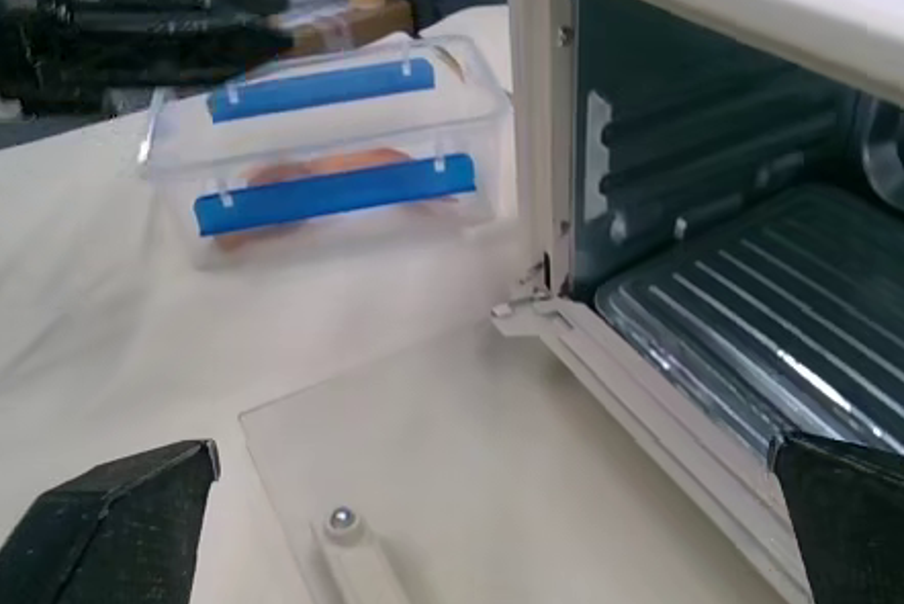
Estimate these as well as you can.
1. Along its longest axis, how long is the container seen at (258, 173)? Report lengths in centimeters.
about 18.5 cm
